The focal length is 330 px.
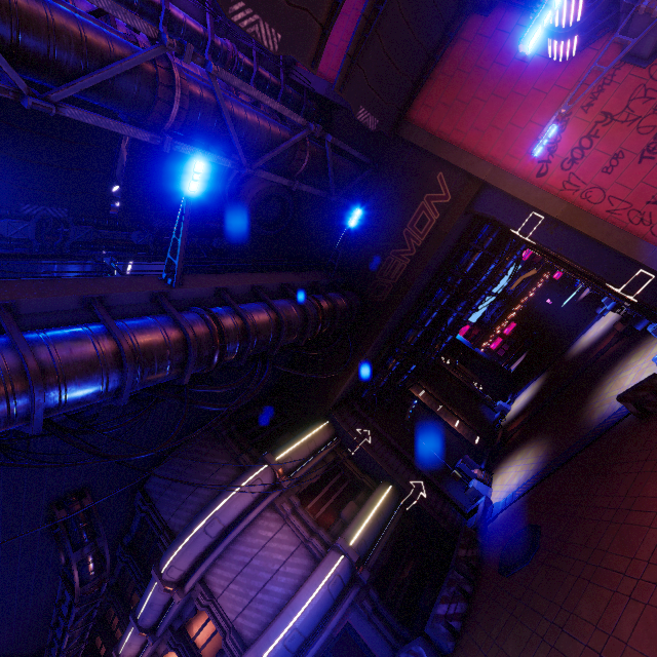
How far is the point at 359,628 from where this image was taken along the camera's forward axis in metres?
12.4

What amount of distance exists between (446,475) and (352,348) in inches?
425

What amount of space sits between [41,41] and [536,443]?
75.9 feet

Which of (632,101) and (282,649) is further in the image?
(282,649)

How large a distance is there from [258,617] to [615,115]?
2002 centimetres

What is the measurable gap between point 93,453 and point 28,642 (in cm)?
2093

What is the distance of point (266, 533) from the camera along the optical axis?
1359cm

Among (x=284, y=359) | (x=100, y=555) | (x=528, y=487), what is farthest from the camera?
(x=284, y=359)

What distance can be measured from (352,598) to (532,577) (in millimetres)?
6297

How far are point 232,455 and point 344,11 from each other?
62.1 ft

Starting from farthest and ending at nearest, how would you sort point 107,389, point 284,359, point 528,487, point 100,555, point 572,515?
point 284,359 > point 528,487 > point 100,555 > point 572,515 > point 107,389

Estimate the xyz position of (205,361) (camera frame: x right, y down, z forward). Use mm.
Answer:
(-3311, 901, 8867)

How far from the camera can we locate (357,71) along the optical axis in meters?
9.12

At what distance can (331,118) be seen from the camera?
16.1 metres

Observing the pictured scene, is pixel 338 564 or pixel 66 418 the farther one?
pixel 338 564

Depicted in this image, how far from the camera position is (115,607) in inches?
758

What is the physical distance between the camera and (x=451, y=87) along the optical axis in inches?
435

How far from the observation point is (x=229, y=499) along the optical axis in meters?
13.3

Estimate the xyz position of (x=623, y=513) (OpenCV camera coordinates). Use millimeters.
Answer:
(7988, 5015, 8891)

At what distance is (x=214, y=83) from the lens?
25.4 feet

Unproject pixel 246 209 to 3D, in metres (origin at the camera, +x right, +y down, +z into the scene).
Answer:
(-3.98, -5.78, 16.02)

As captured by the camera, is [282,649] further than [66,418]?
Yes

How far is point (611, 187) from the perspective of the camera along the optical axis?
30.5 ft
